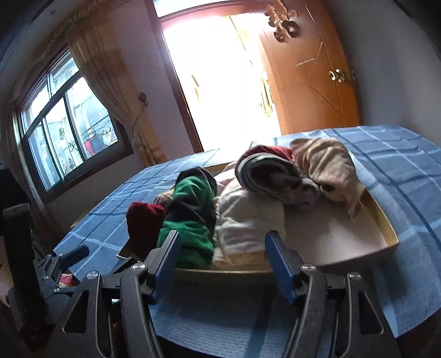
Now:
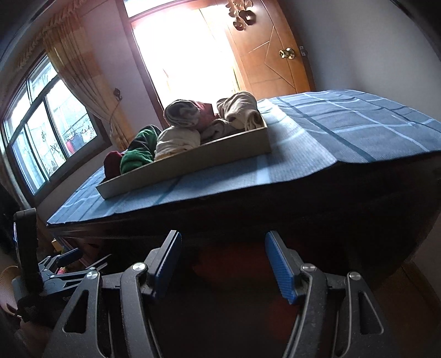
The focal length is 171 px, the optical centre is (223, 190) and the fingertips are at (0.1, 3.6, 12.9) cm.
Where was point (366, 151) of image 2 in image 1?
out of view
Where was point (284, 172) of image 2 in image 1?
[408, 317]
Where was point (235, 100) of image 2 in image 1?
[332, 157]
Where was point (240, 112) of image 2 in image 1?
[348, 185]
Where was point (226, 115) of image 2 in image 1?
[317, 177]
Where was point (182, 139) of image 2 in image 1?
[266, 222]
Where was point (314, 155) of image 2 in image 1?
[428, 284]
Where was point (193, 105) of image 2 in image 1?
[295, 171]
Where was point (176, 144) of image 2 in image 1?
[260, 233]
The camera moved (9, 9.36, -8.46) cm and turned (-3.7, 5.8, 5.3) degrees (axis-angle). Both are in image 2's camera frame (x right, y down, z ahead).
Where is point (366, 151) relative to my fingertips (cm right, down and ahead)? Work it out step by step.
In image 1: out of view, so can't triangulate
Depth by eye ~ 11.9 cm
Right of the camera ~ 14.0 cm
Down from the camera ~ -3.8 cm
From the fingertips = (right, down, depth) - fingertips = (14.0, -3.8, 11.9) - (0.1, 3.6, 12.9) = (13.9, -7.4, -1.0) cm
Is that point where the fingertips would close? no
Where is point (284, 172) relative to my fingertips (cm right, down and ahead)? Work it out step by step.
In image 1: (408, 317)
Lens distortion: too large to triangulate
Depth by eye ~ 13.5 cm
Right of the camera ~ 5.1 cm
Down from the camera ~ -1.4 cm
From the fingertips = (right, down, depth) - fingertips = (5.1, -1.4, 13.5) - (0.1, 3.6, 12.9) = (5.0, -5.0, 0.6) cm
Is that point where the fingertips would close? no
